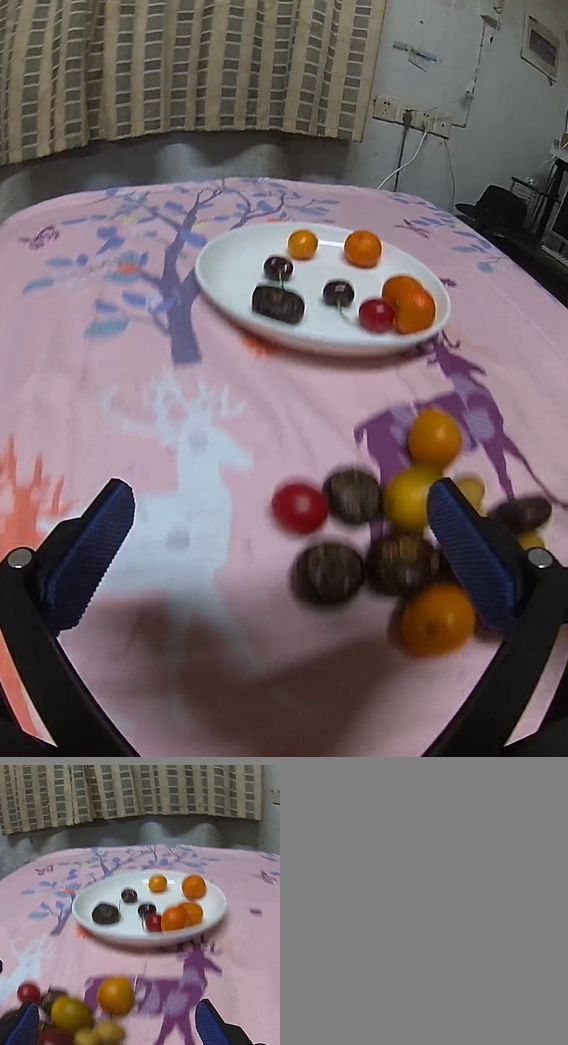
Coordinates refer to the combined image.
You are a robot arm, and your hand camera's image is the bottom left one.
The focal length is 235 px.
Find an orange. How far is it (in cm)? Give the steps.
Location: (115, 996)
Edge pixels: (96, 996), (134, 996)
Span in pixels = 134 - 96 = 38 px
True span: about 3.8 cm
Distance = focal length * true span / span in pixels = 235 * 3.8 / 38 = 23.5 cm
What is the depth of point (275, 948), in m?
0.275
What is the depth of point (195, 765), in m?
0.810
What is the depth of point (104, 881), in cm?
46.7
